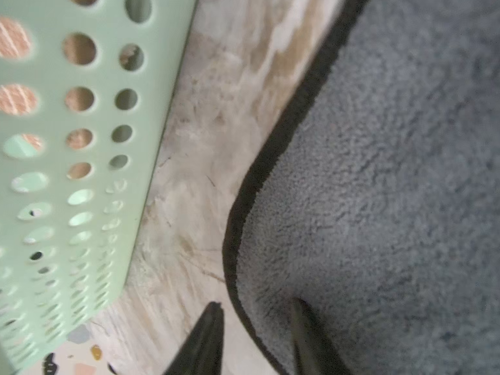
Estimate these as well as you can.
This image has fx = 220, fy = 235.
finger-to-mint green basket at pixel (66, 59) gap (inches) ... 4
